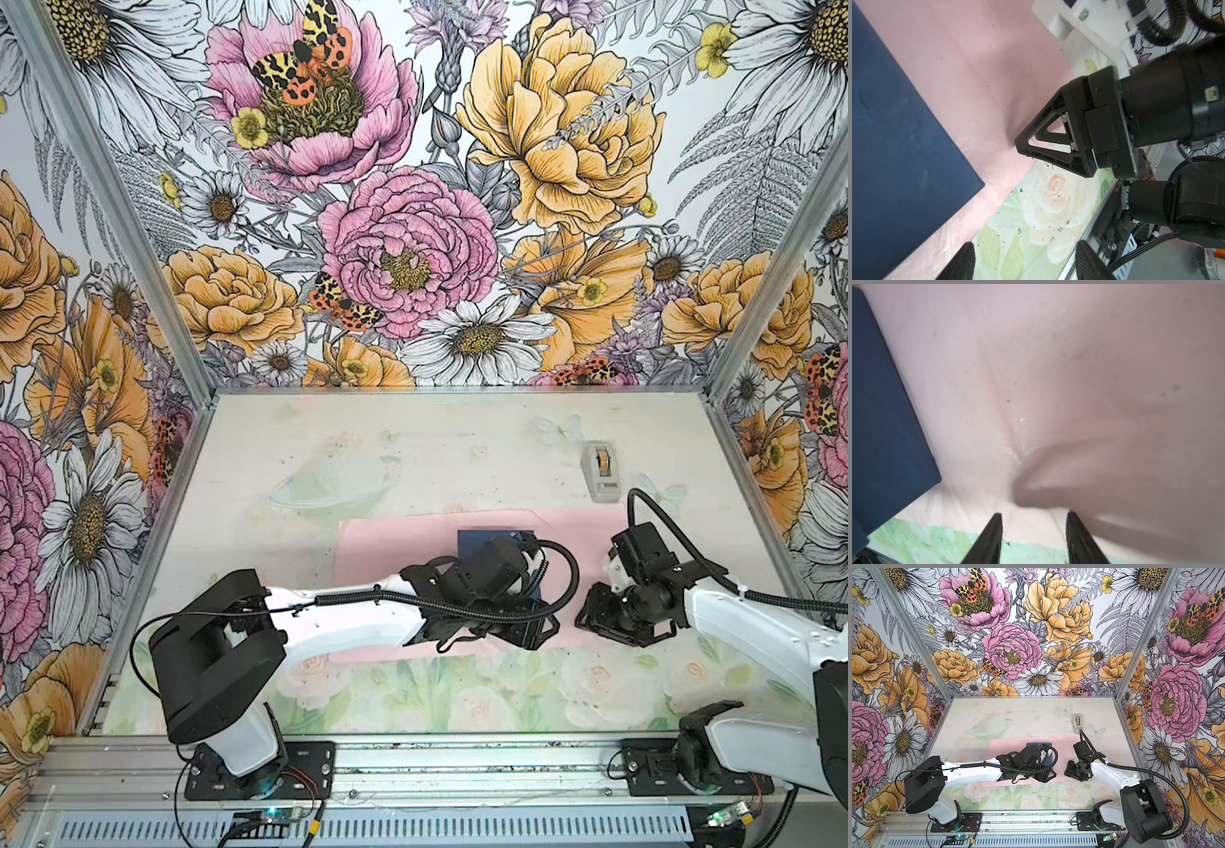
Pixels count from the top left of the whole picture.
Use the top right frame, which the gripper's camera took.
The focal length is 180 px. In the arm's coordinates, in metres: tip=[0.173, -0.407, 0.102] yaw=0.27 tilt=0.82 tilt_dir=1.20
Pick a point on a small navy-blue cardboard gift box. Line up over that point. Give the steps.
Small navy-blue cardboard gift box: at (862, 136)
Spot straight below the gripper: (974, 223)
Gap right in the image: about -0.085 m
Gap up in the image: about 0.067 m
Image right, in the arm's axes = (cos(yaw), sin(yaw)) = (cos(0.27), sin(0.27)) = (0.964, 0.267)
Image up, in the arm's axes = (-sin(yaw), cos(yaw)) = (-0.267, 0.964)
Move = gap right * image right + gap up * image up = -0.085 * (0.964, 0.267) + 0.067 * (-0.267, 0.964) = (-0.100, 0.042) m
Goal = tip + move = (0.173, -0.407) + (-0.100, 0.042) = (0.073, -0.365) m
Distance to move = sqrt((-0.100)^2 + 0.042^2) = 0.108 m
Lined up before moving (within 0.02 m)? 0.108 >= 0.02, so no
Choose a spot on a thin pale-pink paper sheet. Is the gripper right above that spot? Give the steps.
Thin pale-pink paper sheet: at (971, 68)
Spot straight below the gripper: (974, 223)
Gap right in the image: about -0.010 m
Gap up in the image: about 0.143 m
Image right, in the arm's axes = (cos(yaw), sin(yaw)) = (cos(0.27), sin(0.27)) = (0.964, 0.267)
Image up, in the arm's axes = (-sin(yaw), cos(yaw)) = (-0.267, 0.964)
Move = gap right * image right + gap up * image up = -0.010 * (0.964, 0.267) + 0.143 * (-0.267, 0.964) = (-0.048, 0.135) m
Goal = tip + move = (0.173, -0.407) + (-0.048, 0.135) = (0.125, -0.272) m
Distance to move = sqrt((-0.048)^2 + 0.135^2) = 0.143 m
Lined up (within 0.02 m)? 0.143 >= 0.02, so no
